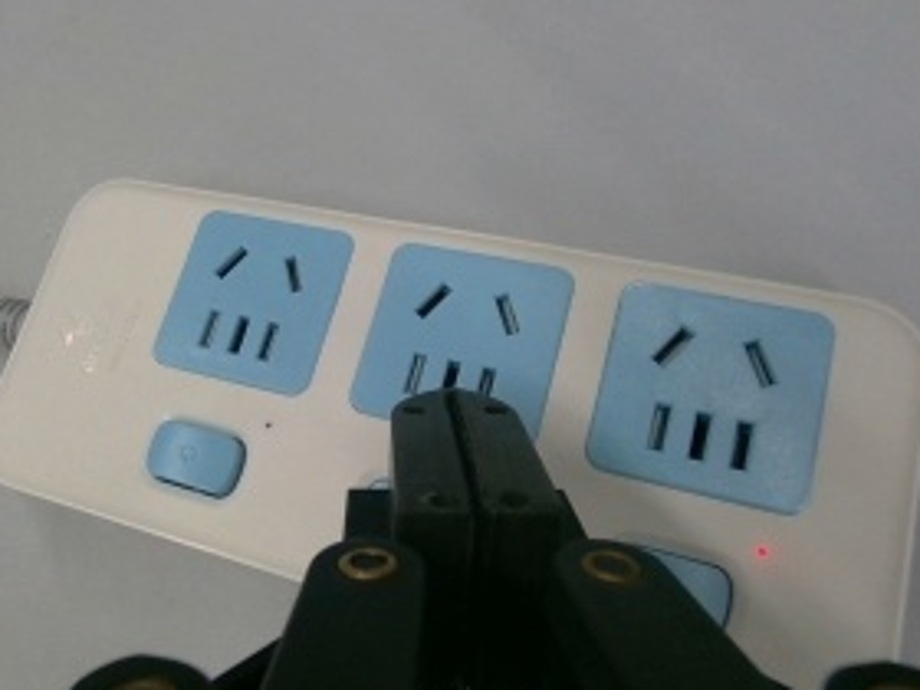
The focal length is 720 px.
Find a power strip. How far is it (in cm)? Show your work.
Pixel: (241, 320)
Endpoints: (32, 316), (914, 514)
Size in pixels = sqrt((914 - 32)^2 + (514 - 316)^2) = 904 px
True size ≈ 16.3 cm
Distance = focal length * true size / size in pixels = 720 * 16.3 / 904 = 13.0 cm
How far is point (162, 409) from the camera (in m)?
0.14
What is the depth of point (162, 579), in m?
0.16
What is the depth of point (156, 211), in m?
0.15
